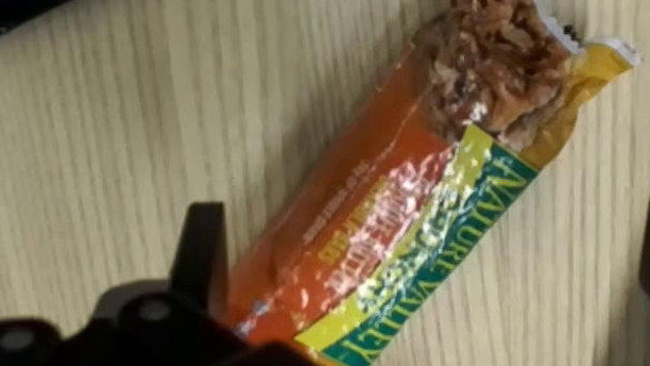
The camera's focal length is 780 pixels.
Which is farther from the spot the photo was taken from, the point at <194, 266> or the point at <586, 136>?
Answer:
point at <586, 136>
Which object, the point at <336, 194> or the point at <643, 312>, has more distance to the camera?
Answer:
point at <643, 312>
What's the camera's distance to the point at <370, 296> (inches)?
Answer:
7.1
For the log: distance between the point at <370, 296> and the point at <336, 194> (inches)?
Answer:
1.0
does the camera sit more than 3 in from the point at <344, 140>
Answer yes or no.
Answer:
yes
